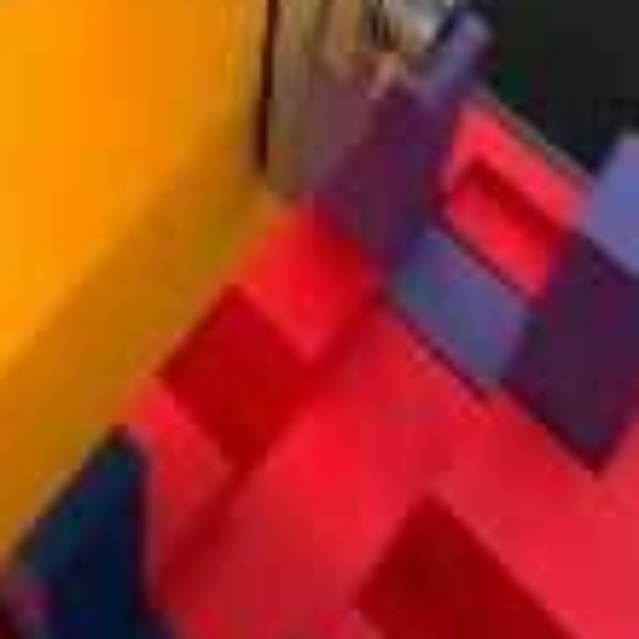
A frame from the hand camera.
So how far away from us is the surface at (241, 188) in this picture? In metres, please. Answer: 0.132 metres
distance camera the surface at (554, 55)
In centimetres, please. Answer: 36.8 centimetres
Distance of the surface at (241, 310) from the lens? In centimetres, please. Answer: 28.0 centimetres
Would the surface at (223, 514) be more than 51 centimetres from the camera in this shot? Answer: no
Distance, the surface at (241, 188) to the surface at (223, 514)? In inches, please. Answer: 5.4 inches
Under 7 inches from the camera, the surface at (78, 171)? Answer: yes
